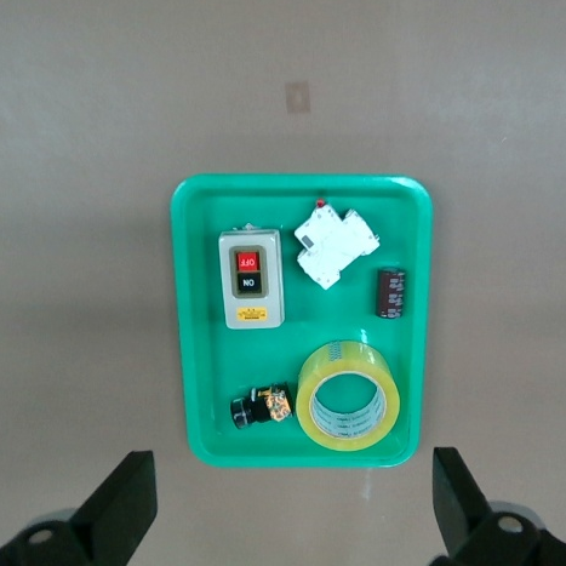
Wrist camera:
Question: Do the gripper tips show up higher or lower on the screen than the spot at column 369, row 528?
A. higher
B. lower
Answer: A. higher

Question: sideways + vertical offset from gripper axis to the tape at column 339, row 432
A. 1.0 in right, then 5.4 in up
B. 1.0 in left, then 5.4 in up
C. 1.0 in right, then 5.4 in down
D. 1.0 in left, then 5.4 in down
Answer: C. 1.0 in right, then 5.4 in down

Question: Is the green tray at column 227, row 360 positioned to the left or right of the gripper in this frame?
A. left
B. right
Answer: A. left

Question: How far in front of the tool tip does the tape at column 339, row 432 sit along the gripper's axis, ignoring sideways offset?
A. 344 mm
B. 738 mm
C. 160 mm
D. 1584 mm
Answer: A. 344 mm

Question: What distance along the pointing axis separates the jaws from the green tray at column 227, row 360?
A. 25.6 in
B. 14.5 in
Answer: B. 14.5 in

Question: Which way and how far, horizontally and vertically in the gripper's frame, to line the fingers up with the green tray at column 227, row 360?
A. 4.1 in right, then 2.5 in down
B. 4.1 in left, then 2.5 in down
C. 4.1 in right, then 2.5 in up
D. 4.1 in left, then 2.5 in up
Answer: B. 4.1 in left, then 2.5 in down

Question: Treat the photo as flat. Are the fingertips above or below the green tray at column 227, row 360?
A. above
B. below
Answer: B. below

